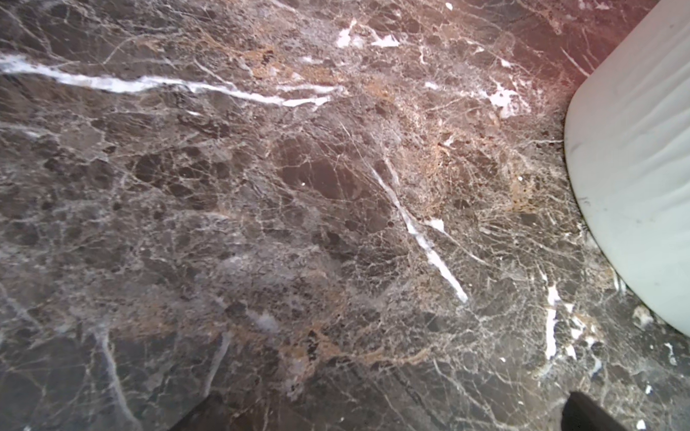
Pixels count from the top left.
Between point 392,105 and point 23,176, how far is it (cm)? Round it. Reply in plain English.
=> My estimate is 18 cm.
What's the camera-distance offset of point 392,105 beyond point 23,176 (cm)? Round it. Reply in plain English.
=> I'd say 5 cm.
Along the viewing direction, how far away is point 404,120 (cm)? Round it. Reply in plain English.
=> Depth: 21 cm.
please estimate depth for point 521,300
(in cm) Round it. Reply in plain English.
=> Estimated at 18 cm.
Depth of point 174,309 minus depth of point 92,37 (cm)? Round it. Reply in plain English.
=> I'd say -4 cm.
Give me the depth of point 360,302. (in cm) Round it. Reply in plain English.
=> Roughly 17 cm.
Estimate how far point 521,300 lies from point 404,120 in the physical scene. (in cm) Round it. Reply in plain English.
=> About 12 cm.
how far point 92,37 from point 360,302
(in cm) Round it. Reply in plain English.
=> approx 18 cm
